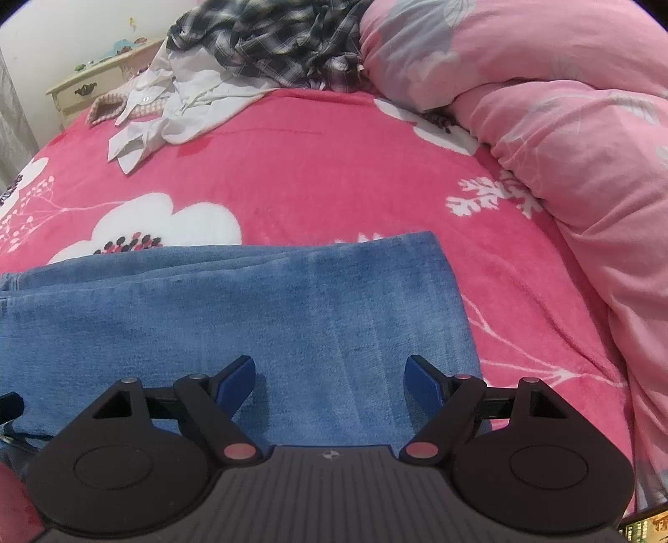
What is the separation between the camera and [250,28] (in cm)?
37.8

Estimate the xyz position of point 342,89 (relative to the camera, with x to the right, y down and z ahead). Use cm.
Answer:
(1.7, -32.5, 44.0)

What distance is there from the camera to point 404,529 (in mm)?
35

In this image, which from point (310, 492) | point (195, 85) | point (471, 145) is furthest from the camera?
point (195, 85)

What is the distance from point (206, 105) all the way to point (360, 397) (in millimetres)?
487

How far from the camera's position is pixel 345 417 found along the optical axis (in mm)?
159

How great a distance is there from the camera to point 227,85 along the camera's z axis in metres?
0.431

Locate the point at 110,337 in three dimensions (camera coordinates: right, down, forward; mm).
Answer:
(-147, 33, 168)

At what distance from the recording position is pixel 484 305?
20.5 cm

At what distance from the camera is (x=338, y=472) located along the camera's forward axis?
0.049 m

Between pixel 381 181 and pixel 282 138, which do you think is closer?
pixel 381 181

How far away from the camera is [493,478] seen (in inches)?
1.67

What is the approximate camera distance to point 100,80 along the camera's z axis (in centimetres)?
79.3

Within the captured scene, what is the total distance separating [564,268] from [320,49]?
1.620 feet

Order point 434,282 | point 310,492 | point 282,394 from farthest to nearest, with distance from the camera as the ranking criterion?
point 434,282 > point 282,394 > point 310,492

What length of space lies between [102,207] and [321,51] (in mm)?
415

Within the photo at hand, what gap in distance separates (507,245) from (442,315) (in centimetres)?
11.2

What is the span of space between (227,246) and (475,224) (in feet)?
0.685

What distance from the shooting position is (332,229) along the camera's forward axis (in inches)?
9.77

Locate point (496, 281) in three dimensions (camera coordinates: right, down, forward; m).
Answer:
(0.125, -0.004, 0.215)

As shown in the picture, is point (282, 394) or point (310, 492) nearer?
point (310, 492)

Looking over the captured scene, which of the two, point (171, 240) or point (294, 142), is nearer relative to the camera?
point (171, 240)

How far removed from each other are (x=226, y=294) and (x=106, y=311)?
0.090 m
